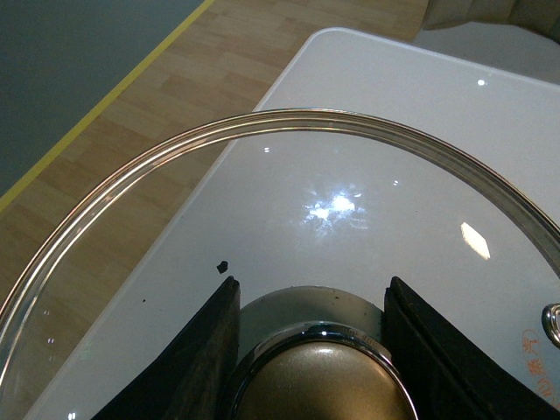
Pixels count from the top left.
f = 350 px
Tell me if the surface at (x=294, y=373) is nearer to the camera than 0.05 m. Nope
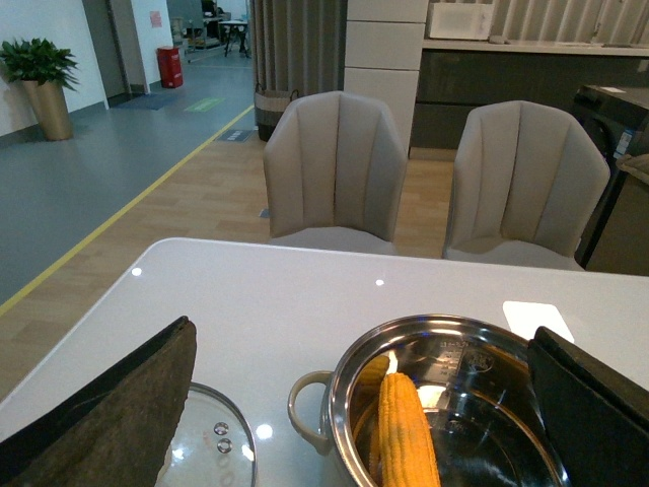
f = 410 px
Tell me if the surface at (x=409, y=359) is nearer to the camera than 0.8 m. Yep
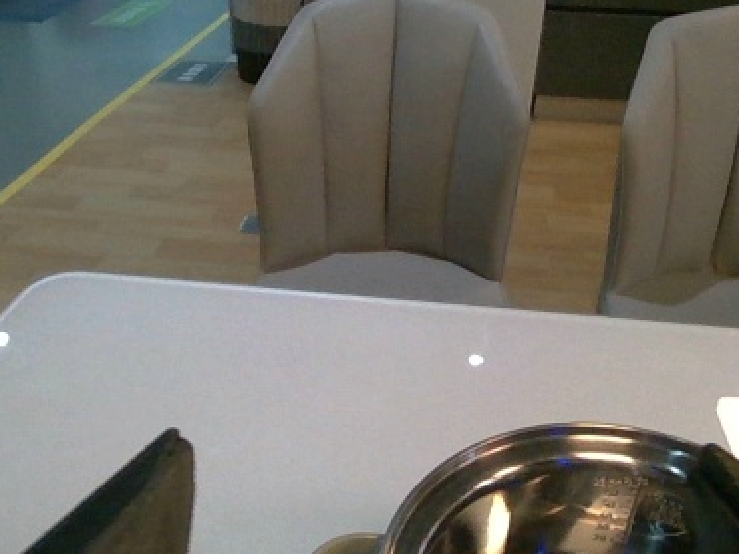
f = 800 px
Tell me if the surface at (x=664, y=138) is nearer to the camera than 0.83 m. Nope
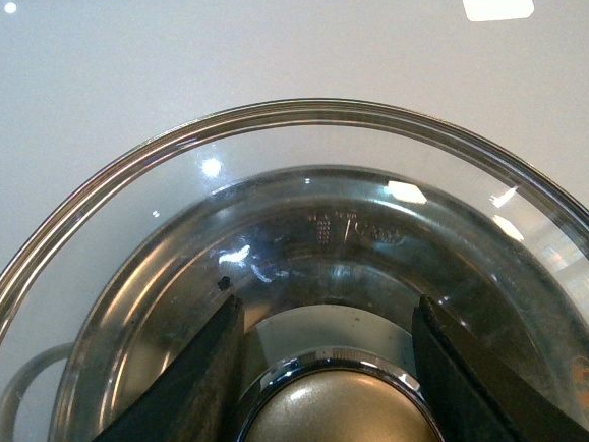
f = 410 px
Tell me if the surface at (x=254, y=366) is nearer to the camera than 0.2 m. Yep
